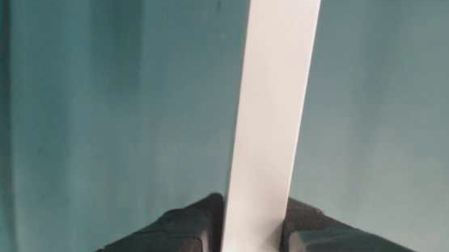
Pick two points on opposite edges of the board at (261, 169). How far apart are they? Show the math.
Actual span ≈ 1.4 cm
Edge pixels: (232, 166), (291, 173)
Span in the image = √((291 - 232)² + (173 - 166)²) = 59 px
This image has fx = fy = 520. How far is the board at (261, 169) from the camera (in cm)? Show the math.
Distance = focal length × actual span / span in the image = 520 × 1.4 / 59 = 12.3 cm
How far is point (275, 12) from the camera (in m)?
0.112
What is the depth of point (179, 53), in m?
0.349
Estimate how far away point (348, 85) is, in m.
0.358
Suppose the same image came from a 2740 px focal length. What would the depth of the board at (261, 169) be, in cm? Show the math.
Distance = focal length × actual span / span in the image = 2740 × 1.4 / 59 = 65.0 cm
